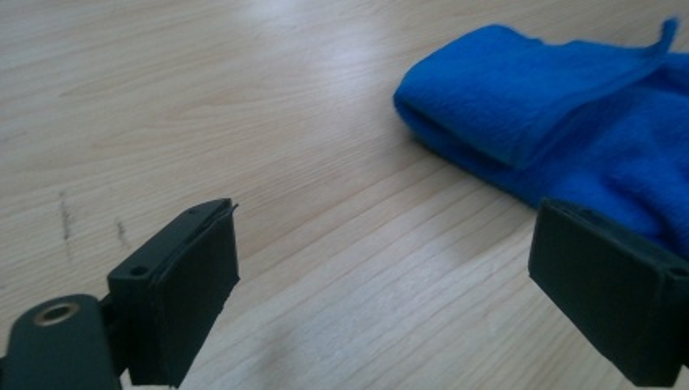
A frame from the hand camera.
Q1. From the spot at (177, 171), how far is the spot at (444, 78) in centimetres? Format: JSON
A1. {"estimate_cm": 13.5}

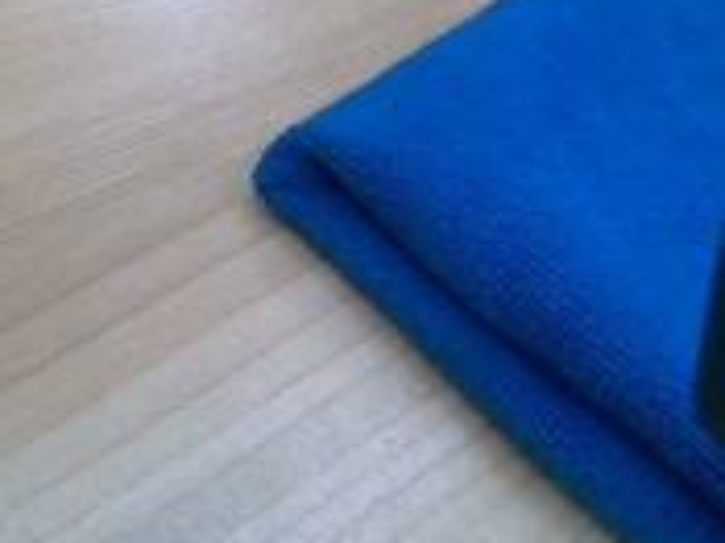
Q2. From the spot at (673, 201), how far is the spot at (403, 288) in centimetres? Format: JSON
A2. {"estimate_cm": 5.4}

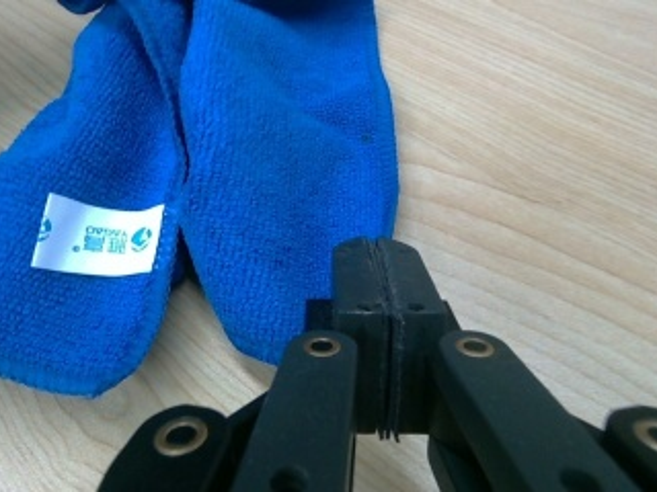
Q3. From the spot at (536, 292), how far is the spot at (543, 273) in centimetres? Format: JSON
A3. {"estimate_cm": 0.7}

